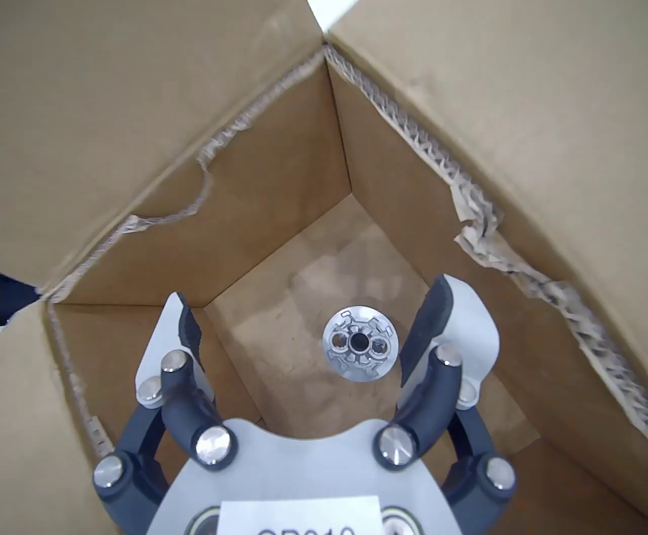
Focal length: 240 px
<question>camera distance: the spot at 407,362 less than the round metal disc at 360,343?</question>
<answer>Yes</answer>
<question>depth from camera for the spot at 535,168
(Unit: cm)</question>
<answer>8.5 centimetres</answer>
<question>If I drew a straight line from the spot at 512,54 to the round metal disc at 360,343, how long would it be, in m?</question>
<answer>0.181 metres</answer>
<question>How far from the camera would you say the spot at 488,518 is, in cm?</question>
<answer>6.1 centimetres</answer>
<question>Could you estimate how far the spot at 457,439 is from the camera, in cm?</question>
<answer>8.2 centimetres</answer>
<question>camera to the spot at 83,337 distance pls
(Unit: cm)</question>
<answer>15.8 centimetres</answer>
